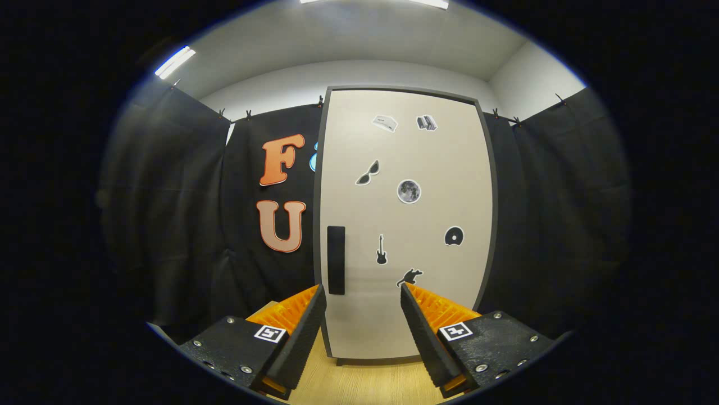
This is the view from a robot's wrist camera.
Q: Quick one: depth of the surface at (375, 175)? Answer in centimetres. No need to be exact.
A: Around 30 centimetres.
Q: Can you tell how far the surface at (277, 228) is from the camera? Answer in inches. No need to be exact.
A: Depth: 31 inches.
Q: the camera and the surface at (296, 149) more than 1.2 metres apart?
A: nope
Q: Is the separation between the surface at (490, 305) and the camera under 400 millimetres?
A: nope
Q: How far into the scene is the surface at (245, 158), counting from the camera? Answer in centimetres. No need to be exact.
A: 82 centimetres from the camera.
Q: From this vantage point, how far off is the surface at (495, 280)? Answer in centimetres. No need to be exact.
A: The camera is 77 centimetres from the surface at (495, 280).
